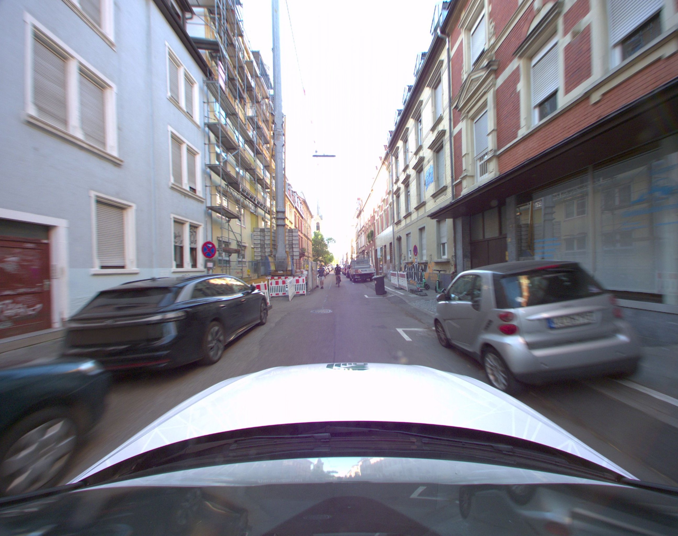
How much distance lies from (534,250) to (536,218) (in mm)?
926

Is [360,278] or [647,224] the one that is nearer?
[647,224]

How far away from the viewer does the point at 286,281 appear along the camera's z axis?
14.6 meters

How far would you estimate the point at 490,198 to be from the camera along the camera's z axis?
7933 mm

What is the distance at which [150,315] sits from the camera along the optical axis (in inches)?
139

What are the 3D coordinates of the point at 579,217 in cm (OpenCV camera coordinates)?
(572, -118, 617)

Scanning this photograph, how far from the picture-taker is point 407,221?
19033mm

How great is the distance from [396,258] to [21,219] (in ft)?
69.1

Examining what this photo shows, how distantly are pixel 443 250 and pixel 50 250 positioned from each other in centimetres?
1433

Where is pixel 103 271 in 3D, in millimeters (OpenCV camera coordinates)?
(-6738, 121, 7111)

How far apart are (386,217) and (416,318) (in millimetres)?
20711

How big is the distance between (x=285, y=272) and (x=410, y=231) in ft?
30.9

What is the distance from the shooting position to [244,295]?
6.03 m

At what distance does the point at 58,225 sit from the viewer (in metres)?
6.06

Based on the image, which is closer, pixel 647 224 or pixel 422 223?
pixel 647 224

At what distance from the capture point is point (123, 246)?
805 cm

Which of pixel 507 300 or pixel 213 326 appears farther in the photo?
pixel 213 326

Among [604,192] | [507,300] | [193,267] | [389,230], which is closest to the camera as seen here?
[507,300]

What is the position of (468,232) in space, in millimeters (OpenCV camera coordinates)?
(5377, -1464, 10893)

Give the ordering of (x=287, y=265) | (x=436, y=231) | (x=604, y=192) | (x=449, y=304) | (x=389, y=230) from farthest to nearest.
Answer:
1. (x=389, y=230)
2. (x=287, y=265)
3. (x=436, y=231)
4. (x=604, y=192)
5. (x=449, y=304)

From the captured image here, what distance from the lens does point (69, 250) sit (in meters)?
6.25

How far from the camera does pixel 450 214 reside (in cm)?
1027

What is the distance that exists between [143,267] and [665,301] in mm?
13029
